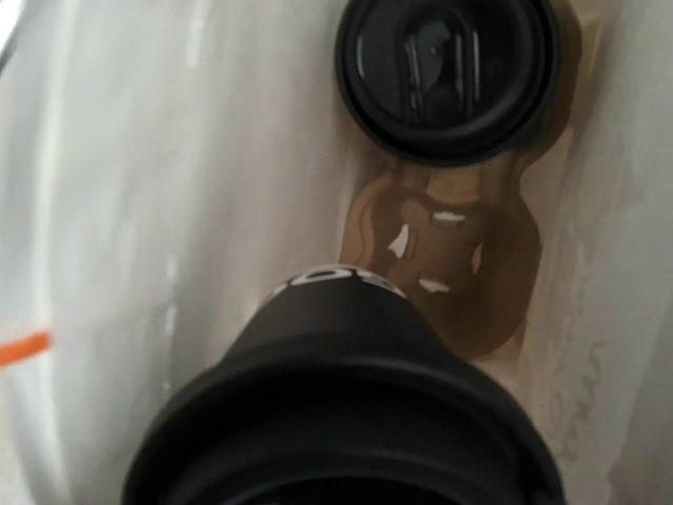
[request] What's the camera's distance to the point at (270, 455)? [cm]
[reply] 7.4 centimeters
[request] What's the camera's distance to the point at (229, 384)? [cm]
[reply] 8.1 centimeters
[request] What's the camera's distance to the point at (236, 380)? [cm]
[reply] 8.1 centimeters
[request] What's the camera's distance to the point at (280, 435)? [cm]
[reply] 7.6 centimeters
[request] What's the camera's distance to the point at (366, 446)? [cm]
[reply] 7.2 centimeters
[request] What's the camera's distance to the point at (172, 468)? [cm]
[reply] 8.7 centimeters
